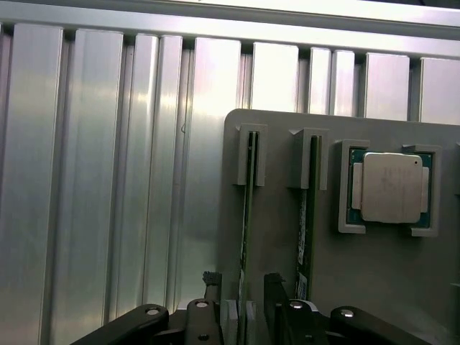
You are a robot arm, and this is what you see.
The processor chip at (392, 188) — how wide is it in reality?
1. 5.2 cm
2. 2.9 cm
1.
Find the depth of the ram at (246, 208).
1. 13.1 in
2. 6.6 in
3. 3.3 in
2.
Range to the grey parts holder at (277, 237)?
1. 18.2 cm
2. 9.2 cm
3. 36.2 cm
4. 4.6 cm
1.
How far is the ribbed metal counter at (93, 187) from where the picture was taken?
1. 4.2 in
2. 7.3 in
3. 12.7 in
2.
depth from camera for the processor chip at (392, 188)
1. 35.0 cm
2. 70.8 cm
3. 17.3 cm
3.
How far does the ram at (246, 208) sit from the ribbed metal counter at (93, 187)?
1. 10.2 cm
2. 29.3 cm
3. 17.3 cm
1.
